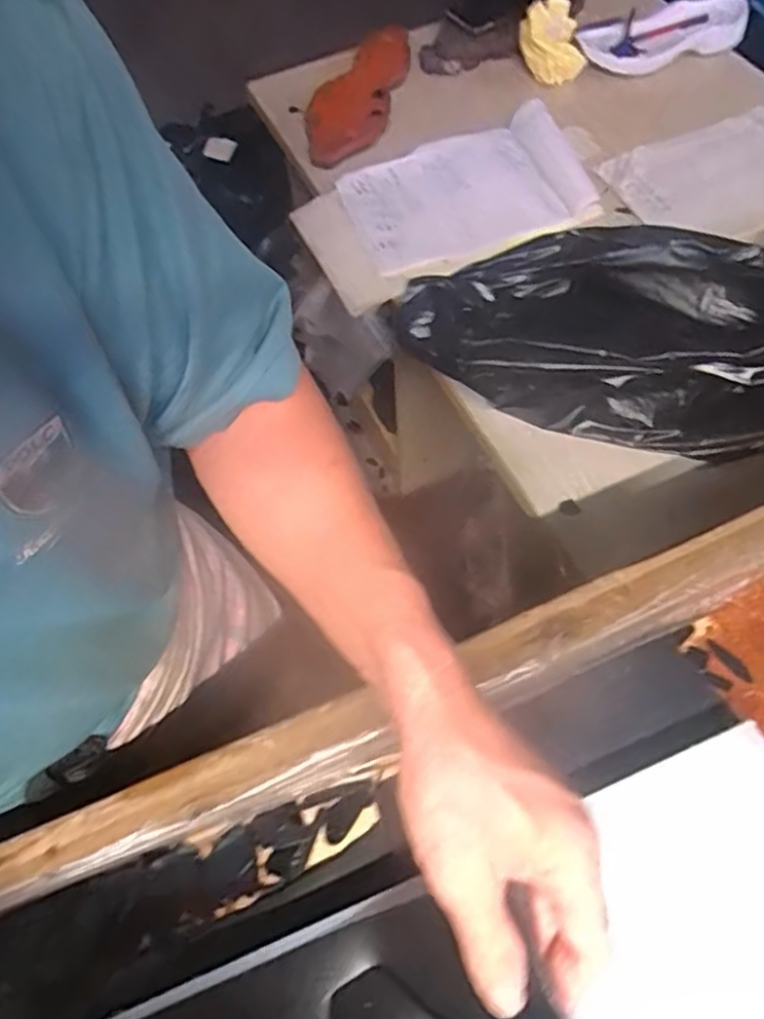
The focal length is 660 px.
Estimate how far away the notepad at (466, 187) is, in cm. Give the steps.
Opposite edges: (363, 239), (575, 154)
Actual span ≈ 30.1 cm
Span in the image = √((575 - 363)² + (239 - 154)²) = 228 px
Depth = focal length × actual span / span in the image = 660 × 30.1 / 228 = 87.1 cm
